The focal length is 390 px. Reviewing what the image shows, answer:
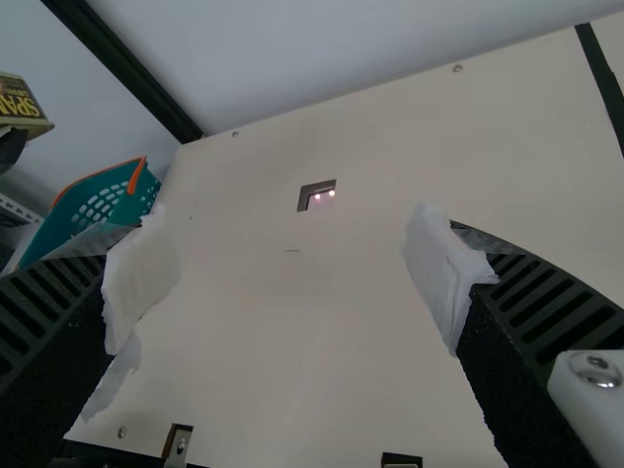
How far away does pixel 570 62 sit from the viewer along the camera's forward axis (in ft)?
1.67

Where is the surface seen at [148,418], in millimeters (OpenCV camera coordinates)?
(-221, 249, 522)

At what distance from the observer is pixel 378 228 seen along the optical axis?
0.52 m

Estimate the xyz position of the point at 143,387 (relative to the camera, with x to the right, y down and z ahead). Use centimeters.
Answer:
(-24.2, 22.1, 55.6)

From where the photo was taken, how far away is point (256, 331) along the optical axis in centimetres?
51.9

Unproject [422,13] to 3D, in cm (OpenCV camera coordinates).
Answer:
(17.1, -34.2, 59.4)

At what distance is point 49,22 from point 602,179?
2.980ft

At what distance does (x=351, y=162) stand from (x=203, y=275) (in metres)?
0.29

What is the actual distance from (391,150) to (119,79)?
54.9 cm

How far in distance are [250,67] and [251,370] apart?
542mm

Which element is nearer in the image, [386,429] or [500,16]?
[386,429]

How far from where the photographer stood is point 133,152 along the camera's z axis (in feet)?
3.23

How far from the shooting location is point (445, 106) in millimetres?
568

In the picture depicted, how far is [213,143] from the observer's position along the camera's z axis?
2.634 ft

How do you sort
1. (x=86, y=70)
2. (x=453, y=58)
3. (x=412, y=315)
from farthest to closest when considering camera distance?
1. (x=86, y=70)
2. (x=453, y=58)
3. (x=412, y=315)

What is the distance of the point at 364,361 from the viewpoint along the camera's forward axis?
0.43m

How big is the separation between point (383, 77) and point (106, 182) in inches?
26.37

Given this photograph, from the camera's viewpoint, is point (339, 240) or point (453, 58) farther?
point (453, 58)

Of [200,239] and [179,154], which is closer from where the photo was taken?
[200,239]

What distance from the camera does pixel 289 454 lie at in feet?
1.37

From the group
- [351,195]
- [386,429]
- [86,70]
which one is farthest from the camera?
[86,70]

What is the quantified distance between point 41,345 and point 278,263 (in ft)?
1.62

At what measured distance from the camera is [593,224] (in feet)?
1.30
